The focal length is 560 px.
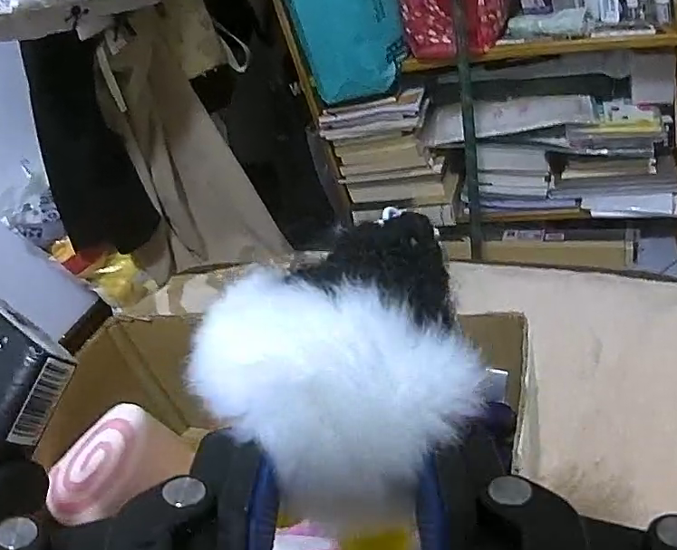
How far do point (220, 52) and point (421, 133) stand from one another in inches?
16.46

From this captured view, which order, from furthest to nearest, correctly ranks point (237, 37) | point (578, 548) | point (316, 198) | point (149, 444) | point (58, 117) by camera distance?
point (316, 198) → point (237, 37) → point (58, 117) → point (149, 444) → point (578, 548)

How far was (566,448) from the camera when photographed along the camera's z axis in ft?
0.95

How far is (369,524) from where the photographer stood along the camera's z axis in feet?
0.31

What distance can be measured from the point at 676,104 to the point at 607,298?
0.68m

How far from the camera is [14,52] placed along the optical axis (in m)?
1.00

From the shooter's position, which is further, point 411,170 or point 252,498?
point 411,170

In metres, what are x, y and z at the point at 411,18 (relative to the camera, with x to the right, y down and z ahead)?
(0.121, -0.427, 0.859)

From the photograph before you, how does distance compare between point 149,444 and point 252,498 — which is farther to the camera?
point 149,444

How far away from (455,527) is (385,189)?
102.2 cm

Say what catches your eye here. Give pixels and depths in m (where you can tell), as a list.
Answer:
- box (517,394)
- pink swirl plush (100,462): 0.258 m

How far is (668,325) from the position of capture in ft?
1.09

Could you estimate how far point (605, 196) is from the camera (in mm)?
947

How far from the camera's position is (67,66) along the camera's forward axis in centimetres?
85.4

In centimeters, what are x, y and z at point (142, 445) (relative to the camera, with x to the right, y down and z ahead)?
(-9.9, 8.7, 26.3)

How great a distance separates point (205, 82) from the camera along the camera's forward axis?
3.356ft

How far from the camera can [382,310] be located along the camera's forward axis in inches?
3.86

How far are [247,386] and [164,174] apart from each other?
40.82 inches
